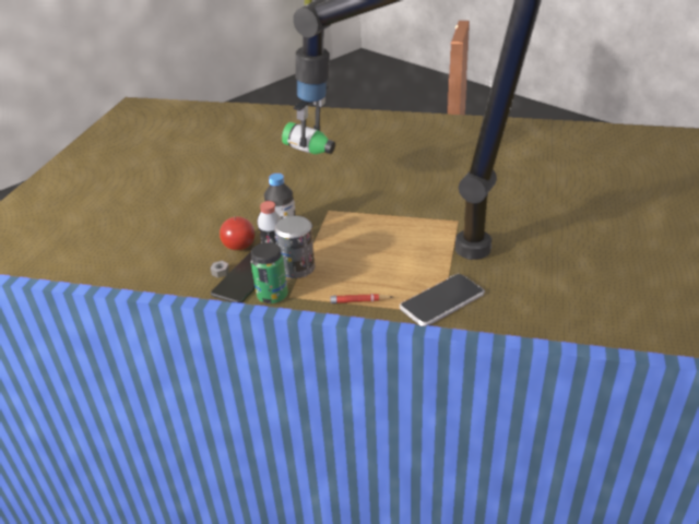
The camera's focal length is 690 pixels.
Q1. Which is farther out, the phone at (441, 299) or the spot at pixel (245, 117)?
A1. spot at pixel (245, 117)

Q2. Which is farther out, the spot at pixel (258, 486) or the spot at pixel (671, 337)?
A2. spot at pixel (671, 337)

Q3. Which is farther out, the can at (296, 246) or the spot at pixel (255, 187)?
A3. spot at pixel (255, 187)

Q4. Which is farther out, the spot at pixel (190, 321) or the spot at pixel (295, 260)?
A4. spot at pixel (295, 260)

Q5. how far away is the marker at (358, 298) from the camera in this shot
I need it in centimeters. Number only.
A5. 134

